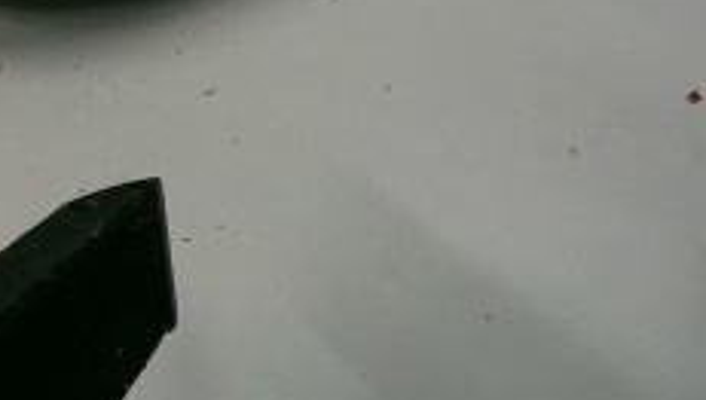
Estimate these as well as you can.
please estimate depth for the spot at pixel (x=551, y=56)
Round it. 14 cm.
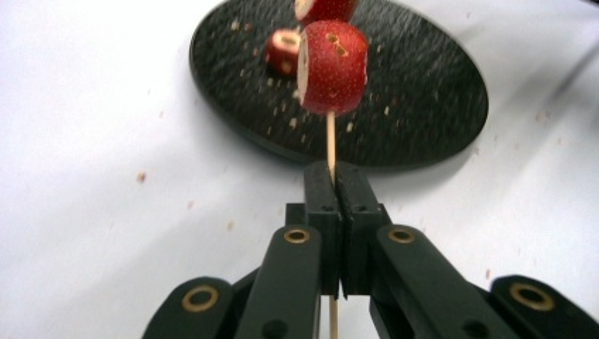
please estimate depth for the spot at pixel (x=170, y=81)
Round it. 21 cm.
